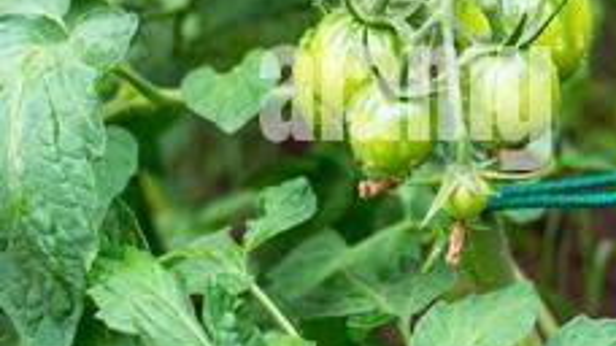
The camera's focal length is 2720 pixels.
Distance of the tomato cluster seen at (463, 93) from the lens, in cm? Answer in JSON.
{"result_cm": 88.9}
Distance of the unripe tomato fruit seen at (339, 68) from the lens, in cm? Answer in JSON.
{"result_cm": 89.4}
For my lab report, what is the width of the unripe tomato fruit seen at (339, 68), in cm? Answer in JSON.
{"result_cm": 3.4}
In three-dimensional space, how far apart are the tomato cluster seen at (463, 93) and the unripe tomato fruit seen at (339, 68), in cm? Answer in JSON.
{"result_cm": 4.2}
